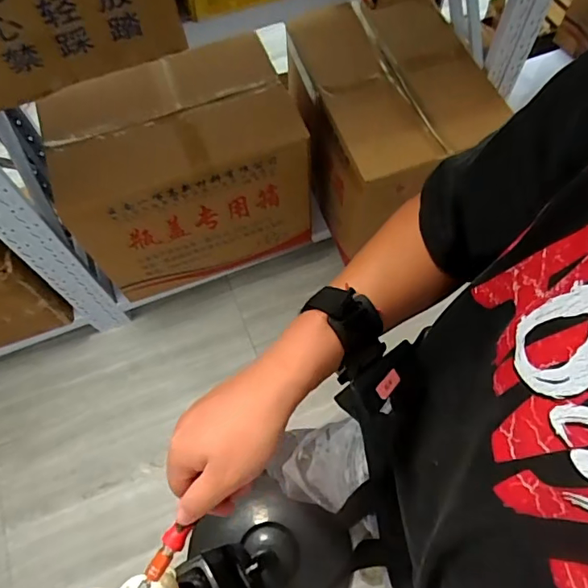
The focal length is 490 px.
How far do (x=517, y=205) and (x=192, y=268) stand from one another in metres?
1.159

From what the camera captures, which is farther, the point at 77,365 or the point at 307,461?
the point at 77,365

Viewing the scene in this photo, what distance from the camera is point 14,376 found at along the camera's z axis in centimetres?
150.2

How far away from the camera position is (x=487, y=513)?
0.939 ft

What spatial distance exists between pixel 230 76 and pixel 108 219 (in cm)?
45.8

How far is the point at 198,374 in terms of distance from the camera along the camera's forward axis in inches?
59.50

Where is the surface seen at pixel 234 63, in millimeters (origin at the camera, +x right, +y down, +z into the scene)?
(-139, -542, 1153)

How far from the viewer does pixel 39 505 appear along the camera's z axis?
1.348 meters

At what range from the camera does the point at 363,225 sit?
1209 millimetres

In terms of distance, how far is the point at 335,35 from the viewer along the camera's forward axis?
126.2 centimetres

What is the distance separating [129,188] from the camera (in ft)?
3.503

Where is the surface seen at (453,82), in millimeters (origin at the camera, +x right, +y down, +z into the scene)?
(386, -513, 1191)

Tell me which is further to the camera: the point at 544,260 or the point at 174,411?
the point at 174,411

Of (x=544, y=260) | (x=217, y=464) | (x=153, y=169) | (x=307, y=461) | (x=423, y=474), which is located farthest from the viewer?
(x=153, y=169)

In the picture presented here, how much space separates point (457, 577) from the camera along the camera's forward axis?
0.347m

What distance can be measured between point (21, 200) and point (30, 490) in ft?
2.772

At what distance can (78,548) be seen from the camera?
1283mm

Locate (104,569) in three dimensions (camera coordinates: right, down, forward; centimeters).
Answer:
(-50.0, 72.5, 129.3)

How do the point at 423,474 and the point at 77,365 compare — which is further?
the point at 77,365

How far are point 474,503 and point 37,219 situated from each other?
1041mm

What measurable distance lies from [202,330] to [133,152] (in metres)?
0.654

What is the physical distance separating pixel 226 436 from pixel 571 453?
0.197 metres

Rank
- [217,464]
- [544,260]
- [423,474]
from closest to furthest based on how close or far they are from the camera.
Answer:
[544,260] < [217,464] < [423,474]
